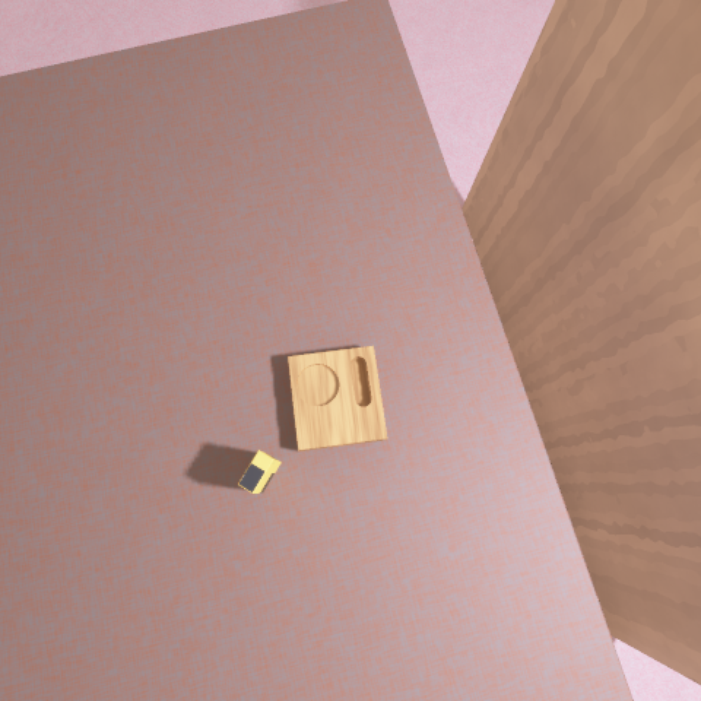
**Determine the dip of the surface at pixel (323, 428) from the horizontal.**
Around 0 degrees

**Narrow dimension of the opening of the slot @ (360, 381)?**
Around 0.018 m

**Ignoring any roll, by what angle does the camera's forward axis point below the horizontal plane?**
Around 76 degrees

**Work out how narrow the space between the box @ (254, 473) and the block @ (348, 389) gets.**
Around 0.023 m

